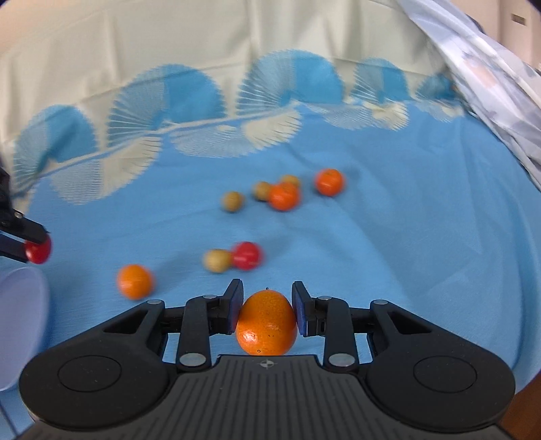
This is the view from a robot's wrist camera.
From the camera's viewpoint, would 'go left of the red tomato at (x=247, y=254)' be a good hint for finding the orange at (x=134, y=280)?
Yes
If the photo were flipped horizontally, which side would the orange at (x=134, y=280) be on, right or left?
Right
